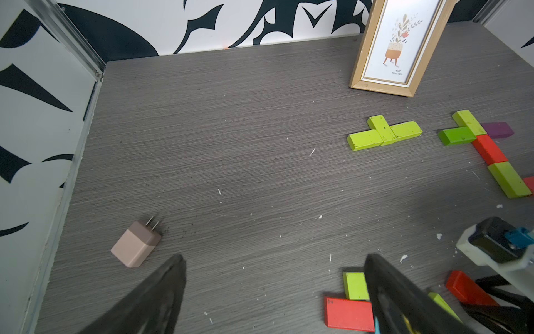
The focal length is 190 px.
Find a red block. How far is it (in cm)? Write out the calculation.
Pixel: (462, 287)
Edges: (463, 302), (478, 285)
Size in pixels = sqrt((478 - 463)^2 + (302 - 285)^2) = 23 px
Physical size ≈ 3.0 cm
Distance from the camera = focal length * physical size / size in pixels = 190 * 3.0 / 23 = 24.8 cm
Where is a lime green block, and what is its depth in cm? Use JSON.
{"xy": [464, 118], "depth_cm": 38.5}
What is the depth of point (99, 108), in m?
0.410
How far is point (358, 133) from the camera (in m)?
0.364
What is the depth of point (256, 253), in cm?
28.0
